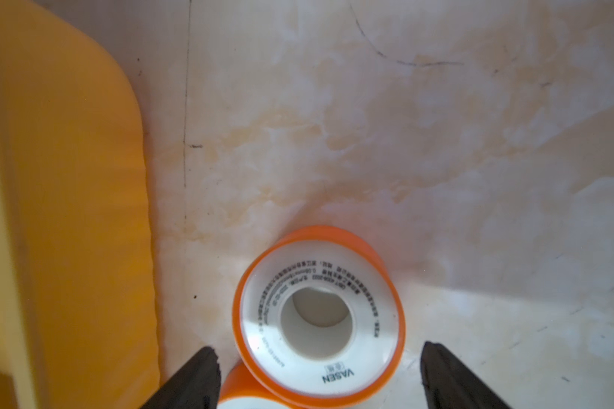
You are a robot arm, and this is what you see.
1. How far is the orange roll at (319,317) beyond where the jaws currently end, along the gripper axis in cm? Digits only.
3.3
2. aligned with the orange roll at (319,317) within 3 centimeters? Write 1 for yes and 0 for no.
1
